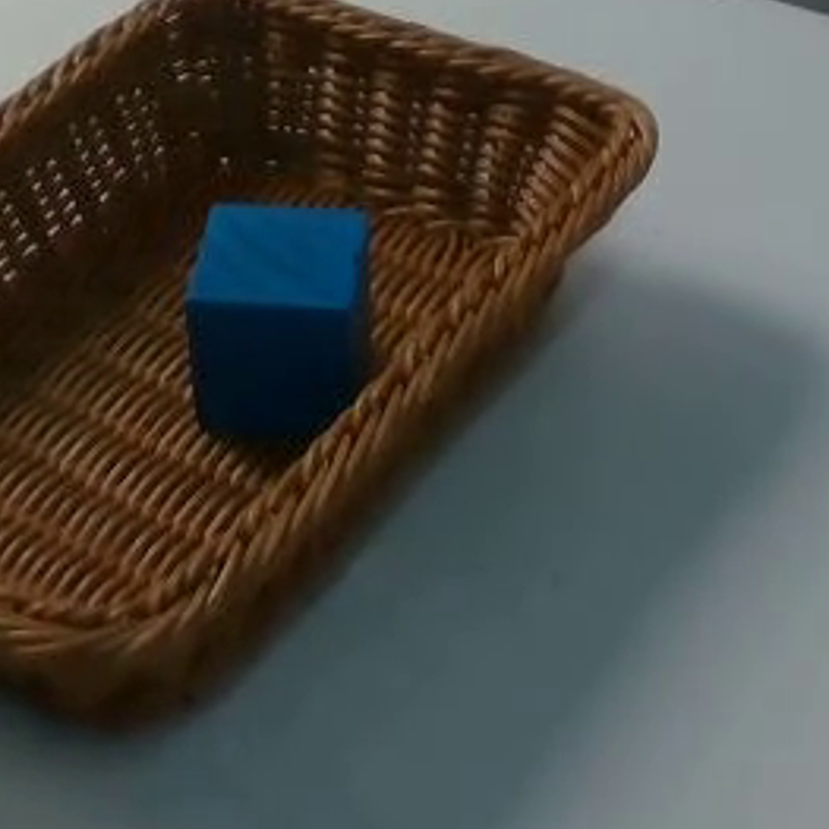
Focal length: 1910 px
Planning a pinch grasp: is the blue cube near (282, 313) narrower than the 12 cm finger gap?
Yes.
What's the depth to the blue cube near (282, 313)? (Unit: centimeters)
56.6 cm from the camera.
